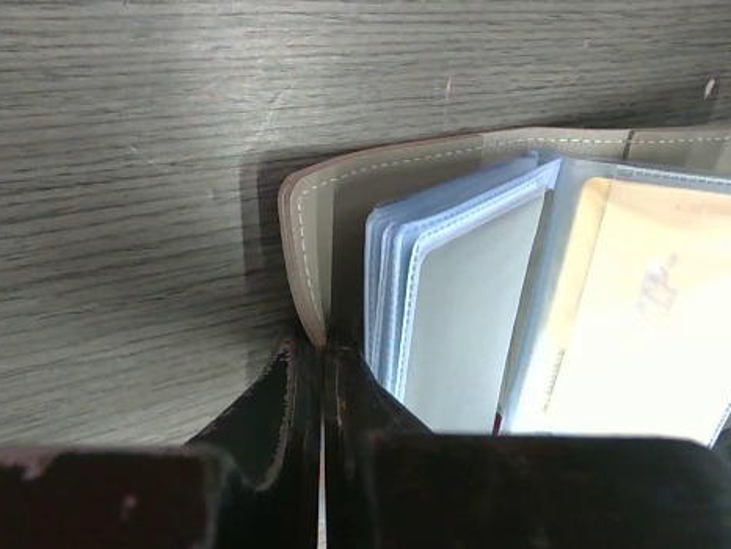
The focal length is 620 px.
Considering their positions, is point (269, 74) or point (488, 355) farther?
point (488, 355)

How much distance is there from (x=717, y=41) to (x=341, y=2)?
0.129m

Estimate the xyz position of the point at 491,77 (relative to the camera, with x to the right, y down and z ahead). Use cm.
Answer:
(3.0, -4.7, 14.6)

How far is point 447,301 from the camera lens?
0.452ft

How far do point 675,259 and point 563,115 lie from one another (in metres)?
0.047

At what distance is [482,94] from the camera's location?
14.8cm

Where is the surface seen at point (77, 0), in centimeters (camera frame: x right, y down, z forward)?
(-4.6, -4.4, 9.5)

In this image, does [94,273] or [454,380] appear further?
[454,380]

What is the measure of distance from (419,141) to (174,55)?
59 millimetres

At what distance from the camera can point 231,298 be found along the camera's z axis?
137mm

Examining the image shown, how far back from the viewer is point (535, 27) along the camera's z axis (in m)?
0.146

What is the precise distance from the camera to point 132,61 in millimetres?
103

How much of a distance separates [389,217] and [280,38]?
1.58 inches

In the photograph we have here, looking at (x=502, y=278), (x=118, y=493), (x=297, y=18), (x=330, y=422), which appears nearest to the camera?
(x=118, y=493)

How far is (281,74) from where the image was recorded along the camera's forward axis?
119 millimetres

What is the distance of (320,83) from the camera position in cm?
12.4

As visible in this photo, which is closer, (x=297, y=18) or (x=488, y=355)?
(x=297, y=18)

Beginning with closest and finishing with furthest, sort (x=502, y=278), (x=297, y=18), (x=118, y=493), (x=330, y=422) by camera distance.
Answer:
(x=118, y=493), (x=330, y=422), (x=297, y=18), (x=502, y=278)

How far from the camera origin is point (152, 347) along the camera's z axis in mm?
132

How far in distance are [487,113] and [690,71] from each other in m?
0.078

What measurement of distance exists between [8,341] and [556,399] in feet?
0.477

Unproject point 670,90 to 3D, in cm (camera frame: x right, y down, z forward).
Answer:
(8.9, -5.4, 18.4)

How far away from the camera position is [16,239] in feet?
0.349
